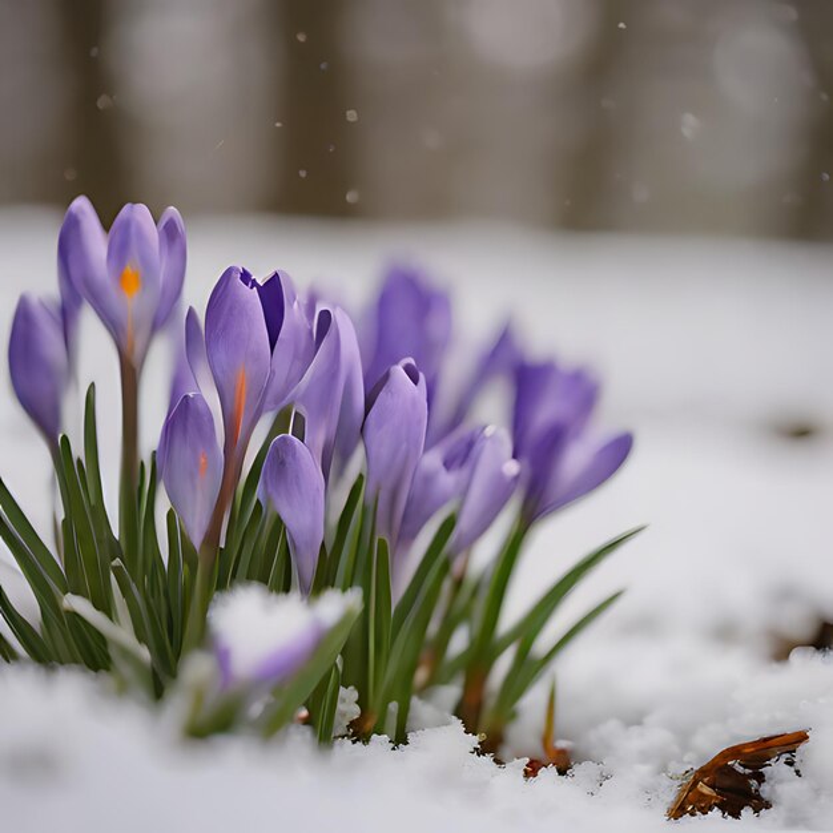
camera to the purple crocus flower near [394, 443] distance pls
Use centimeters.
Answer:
The camera is 29.2 cm from the purple crocus flower near [394, 443].
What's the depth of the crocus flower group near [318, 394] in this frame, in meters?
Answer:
I'd say 0.291 m.
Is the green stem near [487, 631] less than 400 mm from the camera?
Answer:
Yes
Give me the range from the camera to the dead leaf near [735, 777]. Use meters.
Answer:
0.318 m or so.
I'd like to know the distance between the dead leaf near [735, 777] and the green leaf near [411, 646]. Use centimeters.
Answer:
Looks like 7.4 cm.
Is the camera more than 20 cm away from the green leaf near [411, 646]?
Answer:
Yes
